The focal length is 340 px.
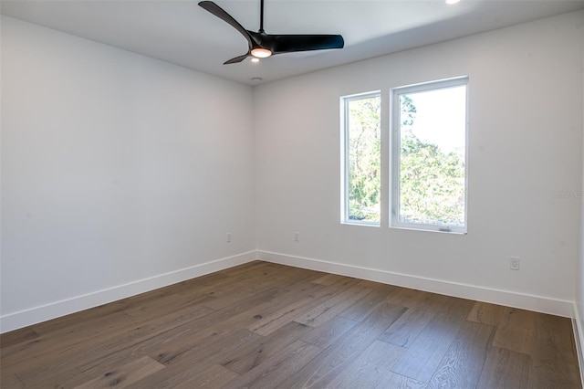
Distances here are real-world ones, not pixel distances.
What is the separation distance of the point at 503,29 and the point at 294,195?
290 centimetres

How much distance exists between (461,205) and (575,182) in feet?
3.03

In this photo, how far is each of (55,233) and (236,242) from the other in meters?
2.25

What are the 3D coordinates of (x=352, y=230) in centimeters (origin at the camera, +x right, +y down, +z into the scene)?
(74, 44, 419)

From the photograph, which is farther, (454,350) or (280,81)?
(280,81)

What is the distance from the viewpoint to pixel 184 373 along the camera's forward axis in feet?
7.23

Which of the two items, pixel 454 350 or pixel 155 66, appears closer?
pixel 454 350

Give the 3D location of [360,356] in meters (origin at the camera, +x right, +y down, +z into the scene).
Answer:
(0.48, 1.13, 2.38)

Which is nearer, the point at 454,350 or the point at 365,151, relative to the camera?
the point at 454,350

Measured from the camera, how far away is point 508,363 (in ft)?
7.42

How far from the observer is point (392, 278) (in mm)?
3869

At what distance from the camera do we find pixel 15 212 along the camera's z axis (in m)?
2.86

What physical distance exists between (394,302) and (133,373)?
2322mm

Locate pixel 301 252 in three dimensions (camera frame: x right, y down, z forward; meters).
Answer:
(0.13, 0.79, 4.68)

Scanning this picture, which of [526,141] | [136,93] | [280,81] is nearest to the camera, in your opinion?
[526,141]

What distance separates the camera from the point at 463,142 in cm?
347

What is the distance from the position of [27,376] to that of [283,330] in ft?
5.68

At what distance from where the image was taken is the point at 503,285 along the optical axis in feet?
10.6

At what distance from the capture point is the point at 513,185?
314 cm

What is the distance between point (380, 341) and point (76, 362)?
217cm

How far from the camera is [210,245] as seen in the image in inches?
177

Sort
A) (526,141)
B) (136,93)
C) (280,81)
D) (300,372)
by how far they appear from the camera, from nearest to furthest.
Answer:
(300,372)
(526,141)
(136,93)
(280,81)

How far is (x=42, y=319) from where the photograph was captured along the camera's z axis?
3.01 meters
